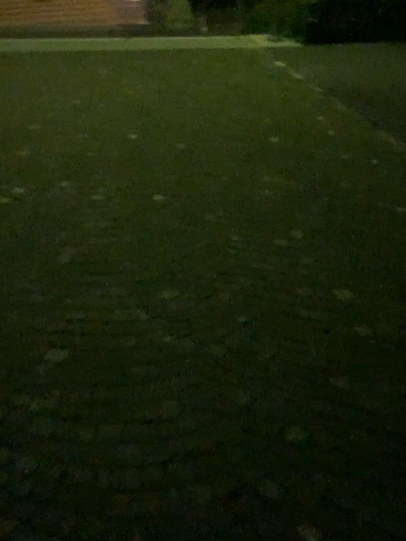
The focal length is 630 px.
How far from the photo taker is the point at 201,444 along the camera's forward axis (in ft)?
8.15

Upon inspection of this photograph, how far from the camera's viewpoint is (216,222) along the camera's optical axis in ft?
13.2

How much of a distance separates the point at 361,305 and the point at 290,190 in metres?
1.41

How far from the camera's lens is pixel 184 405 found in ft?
8.71

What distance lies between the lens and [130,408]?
8.59ft

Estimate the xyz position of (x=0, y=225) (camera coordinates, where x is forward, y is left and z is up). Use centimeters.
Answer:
(385, 124, 27)

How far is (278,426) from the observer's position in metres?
2.58

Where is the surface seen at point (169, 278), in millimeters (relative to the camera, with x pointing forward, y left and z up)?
(3453, 185, -45)

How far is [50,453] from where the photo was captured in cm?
239

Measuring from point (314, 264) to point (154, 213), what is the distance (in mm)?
1104

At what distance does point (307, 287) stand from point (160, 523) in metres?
1.62

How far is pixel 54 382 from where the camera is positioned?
8.90 feet

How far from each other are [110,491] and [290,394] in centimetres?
87

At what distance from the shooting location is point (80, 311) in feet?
10.3

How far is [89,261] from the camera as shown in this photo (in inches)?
140

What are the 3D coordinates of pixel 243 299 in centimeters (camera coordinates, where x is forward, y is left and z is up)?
(332, -21, -15)
